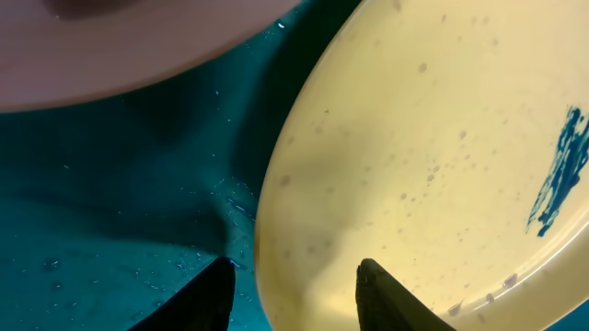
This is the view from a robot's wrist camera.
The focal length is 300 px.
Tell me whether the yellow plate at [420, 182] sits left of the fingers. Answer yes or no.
No.

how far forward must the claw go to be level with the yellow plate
About 37 millimeters.

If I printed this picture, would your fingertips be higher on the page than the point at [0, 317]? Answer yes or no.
Yes.

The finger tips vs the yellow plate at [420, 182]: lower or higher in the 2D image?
Lower.

